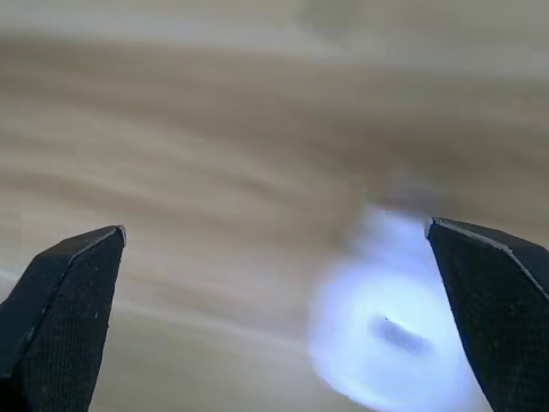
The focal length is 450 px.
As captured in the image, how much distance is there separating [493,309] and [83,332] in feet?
0.238

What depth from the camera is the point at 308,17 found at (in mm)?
226

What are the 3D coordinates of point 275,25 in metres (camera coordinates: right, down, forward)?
(0.000, -0.094, 0.230)

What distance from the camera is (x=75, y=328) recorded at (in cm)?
7.2

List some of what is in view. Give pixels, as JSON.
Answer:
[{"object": "heater", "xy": [392, 318]}]

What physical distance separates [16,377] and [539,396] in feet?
0.246

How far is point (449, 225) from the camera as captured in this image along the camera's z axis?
10.1 centimetres

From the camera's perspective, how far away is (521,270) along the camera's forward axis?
0.246ft

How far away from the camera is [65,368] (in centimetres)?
6.8

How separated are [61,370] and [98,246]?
2.6 cm

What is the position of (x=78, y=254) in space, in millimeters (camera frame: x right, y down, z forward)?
(-35, 9, 76)

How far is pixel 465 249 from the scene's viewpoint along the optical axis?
3.63 inches

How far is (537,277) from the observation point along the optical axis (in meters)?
0.073

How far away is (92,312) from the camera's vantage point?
0.080m

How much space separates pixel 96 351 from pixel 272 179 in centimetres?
15.3
